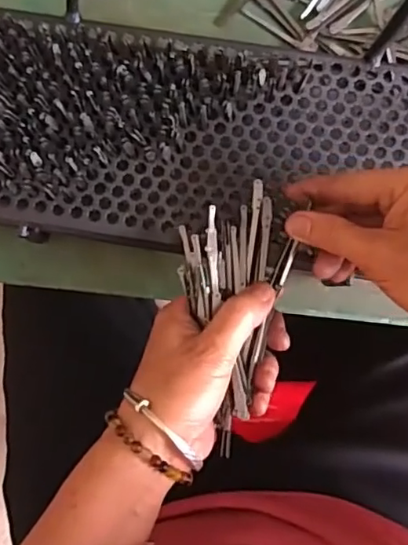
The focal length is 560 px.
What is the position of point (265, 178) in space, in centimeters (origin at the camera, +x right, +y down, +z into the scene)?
(4.0, -6.2, 36.6)

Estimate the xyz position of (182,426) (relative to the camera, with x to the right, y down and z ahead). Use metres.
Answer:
(-0.012, 0.081, 0.308)

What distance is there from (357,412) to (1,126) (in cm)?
36.6

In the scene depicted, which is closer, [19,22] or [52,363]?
[19,22]

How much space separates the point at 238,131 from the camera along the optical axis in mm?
365

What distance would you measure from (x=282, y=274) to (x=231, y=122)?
106 millimetres

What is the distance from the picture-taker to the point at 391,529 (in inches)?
15.63

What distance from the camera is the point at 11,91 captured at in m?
0.351

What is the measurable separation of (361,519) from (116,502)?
18.1 centimetres

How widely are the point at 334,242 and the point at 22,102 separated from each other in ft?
0.698

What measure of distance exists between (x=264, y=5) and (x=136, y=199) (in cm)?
20.3

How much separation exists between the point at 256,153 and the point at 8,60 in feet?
0.561

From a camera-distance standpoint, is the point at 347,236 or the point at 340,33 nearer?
the point at 347,236

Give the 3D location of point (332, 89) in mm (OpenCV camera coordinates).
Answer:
(86, -123, 370)

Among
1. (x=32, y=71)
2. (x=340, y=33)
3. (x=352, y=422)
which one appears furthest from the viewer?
(x=352, y=422)

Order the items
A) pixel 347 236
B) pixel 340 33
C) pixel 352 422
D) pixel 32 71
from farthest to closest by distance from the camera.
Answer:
pixel 352 422, pixel 340 33, pixel 32 71, pixel 347 236

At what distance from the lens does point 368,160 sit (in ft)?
1.199

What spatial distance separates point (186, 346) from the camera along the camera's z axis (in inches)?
12.68

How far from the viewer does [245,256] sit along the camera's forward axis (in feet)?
1.149

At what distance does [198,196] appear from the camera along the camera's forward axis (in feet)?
1.188

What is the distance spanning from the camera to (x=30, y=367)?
0.539 m

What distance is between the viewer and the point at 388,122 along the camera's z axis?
14.46 inches
